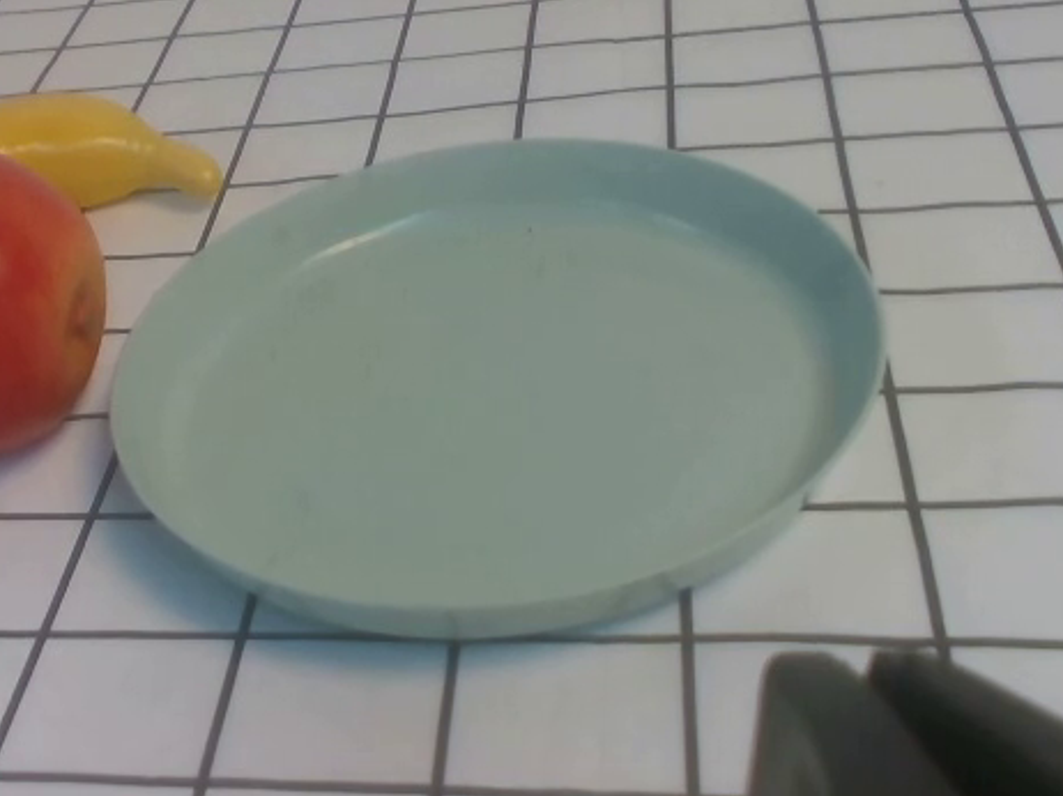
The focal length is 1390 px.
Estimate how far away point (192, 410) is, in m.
0.37
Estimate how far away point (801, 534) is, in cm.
31.1
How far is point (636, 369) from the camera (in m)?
0.36
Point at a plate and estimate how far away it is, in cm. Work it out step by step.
Pixel: (505, 389)
Endpoints: (113, 430), (882, 349)
Apparent size = √((882 − 113)² + (430 − 349)²) = 773 px
True size ≈ 18.9 cm
Depth = focal length × true size / apparent size = 1390 × 18.9 / 773 = 34.0 cm
